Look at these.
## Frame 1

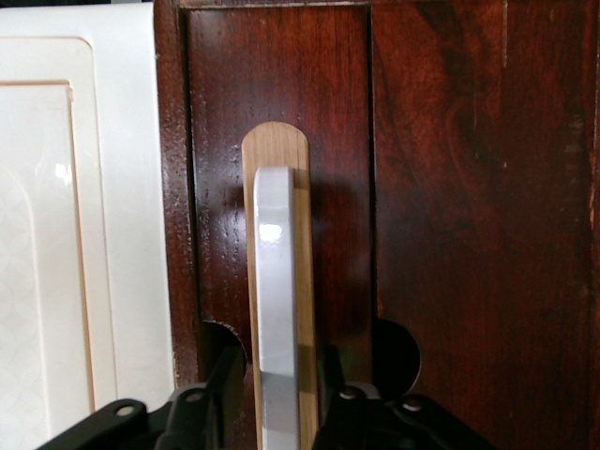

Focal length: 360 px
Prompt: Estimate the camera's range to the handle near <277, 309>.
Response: 13 centimeters

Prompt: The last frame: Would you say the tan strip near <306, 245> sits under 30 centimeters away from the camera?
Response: Yep

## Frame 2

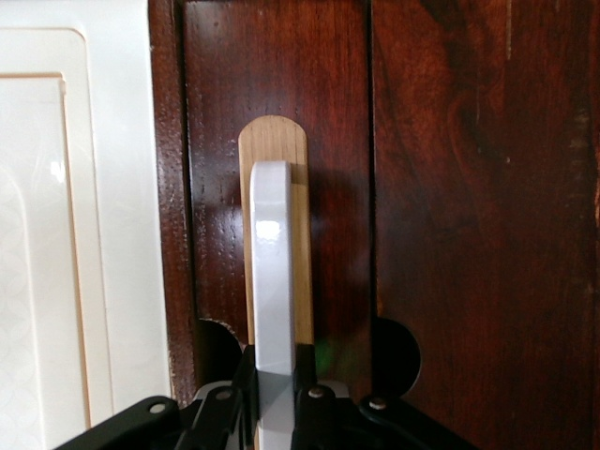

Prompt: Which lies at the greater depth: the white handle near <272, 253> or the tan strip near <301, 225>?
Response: The tan strip

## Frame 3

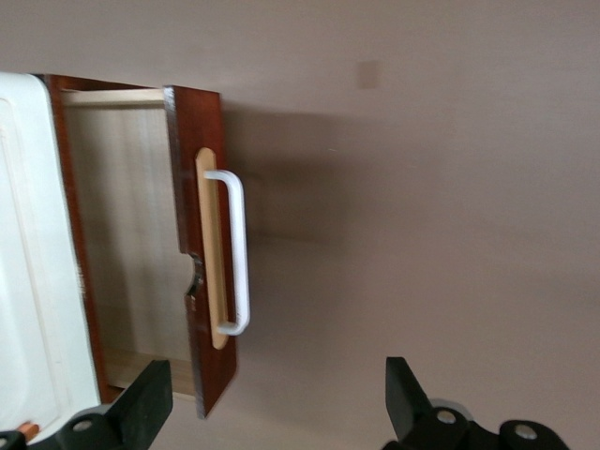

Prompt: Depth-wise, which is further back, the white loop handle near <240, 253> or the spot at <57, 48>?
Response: The spot at <57, 48>

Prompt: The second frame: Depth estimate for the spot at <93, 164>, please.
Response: 16 centimeters

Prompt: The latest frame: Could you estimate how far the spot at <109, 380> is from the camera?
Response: 41 centimeters

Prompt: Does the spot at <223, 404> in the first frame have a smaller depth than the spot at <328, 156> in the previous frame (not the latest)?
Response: Yep

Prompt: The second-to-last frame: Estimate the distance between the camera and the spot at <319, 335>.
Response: 16 centimeters

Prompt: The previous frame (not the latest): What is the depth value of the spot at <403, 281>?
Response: 16 centimeters

